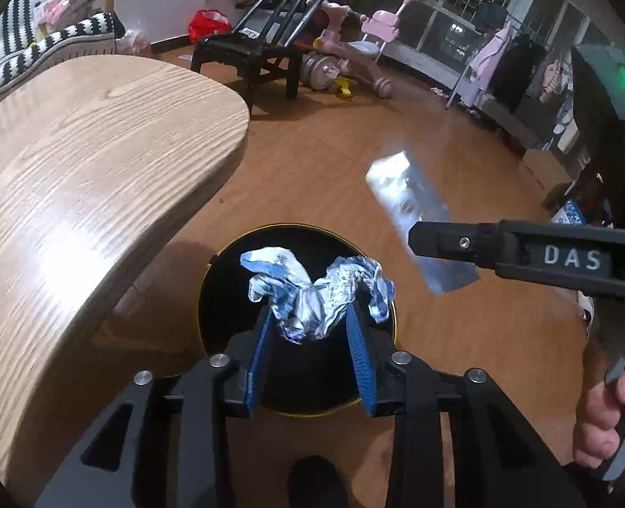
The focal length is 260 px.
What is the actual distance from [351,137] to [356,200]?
391mm

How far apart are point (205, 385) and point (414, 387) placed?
60mm

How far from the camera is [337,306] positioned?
0.114m

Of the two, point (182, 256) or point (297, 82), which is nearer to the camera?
point (182, 256)

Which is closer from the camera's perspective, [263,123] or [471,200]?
[263,123]

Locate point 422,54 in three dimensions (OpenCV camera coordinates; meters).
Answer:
(1.252, -2.235, 2.059)

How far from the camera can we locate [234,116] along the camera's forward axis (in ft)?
0.479

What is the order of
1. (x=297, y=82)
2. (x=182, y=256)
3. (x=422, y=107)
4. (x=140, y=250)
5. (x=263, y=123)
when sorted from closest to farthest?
(x=140, y=250) → (x=182, y=256) → (x=263, y=123) → (x=297, y=82) → (x=422, y=107)

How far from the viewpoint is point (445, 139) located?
1357mm

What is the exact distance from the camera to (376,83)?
54.10 inches

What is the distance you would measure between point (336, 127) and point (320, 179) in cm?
39.1

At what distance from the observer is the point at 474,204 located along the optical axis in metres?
1.024

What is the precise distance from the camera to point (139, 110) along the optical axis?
130 millimetres

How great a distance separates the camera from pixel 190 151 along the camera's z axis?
11.9cm

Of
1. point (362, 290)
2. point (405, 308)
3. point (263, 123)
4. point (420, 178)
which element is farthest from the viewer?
point (263, 123)

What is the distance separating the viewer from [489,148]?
1.642m

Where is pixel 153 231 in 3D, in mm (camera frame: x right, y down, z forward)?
(-67, -9, 93)

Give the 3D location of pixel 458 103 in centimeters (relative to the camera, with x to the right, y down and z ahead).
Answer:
(156.6, -159.0, 208.2)

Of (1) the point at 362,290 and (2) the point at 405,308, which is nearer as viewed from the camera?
(1) the point at 362,290

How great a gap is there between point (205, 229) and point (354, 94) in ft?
4.159

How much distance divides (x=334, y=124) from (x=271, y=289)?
110.2 centimetres

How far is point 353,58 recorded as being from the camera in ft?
3.825

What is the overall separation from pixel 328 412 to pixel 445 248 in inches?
8.29
